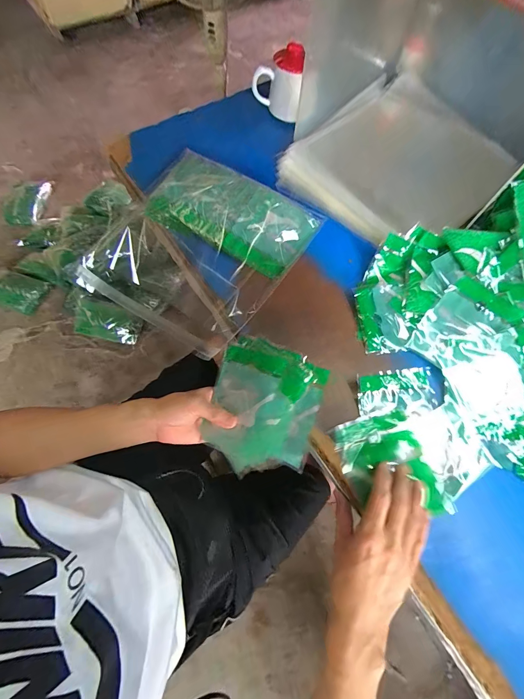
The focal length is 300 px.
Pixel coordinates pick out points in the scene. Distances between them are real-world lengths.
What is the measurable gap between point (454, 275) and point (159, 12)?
2.566 meters

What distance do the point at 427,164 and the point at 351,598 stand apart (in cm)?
80.5

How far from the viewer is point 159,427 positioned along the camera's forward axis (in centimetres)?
41.7

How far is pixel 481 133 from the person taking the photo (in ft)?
1.961

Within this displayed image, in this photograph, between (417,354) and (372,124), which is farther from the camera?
(372,124)

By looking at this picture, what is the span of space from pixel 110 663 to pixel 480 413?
1.604ft

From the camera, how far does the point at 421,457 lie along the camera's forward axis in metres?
0.393

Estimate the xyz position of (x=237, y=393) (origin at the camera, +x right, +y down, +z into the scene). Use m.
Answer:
(-0.033, 0.058, 0.421)

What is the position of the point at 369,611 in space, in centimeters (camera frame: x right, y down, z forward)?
(10.5, 25.4, 30.5)

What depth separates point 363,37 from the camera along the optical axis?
57.4cm

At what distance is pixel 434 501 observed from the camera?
1.229ft

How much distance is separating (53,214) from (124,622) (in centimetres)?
166.0

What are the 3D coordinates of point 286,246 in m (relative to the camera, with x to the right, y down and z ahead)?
(0.042, -0.173, 0.501)

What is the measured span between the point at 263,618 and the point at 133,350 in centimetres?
99.3

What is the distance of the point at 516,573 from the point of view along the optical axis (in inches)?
14.31

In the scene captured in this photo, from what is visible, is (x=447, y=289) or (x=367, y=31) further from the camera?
(x=367, y=31)

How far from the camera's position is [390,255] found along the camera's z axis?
0.478m

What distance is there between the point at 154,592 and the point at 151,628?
0.105 ft

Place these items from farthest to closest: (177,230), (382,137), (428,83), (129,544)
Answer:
(382,137)
(428,83)
(177,230)
(129,544)

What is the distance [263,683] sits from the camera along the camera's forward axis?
86.3 cm

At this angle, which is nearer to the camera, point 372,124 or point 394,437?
point 394,437

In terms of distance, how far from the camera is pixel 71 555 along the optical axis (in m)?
0.284

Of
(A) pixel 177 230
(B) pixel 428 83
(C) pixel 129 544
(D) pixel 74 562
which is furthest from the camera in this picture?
(B) pixel 428 83
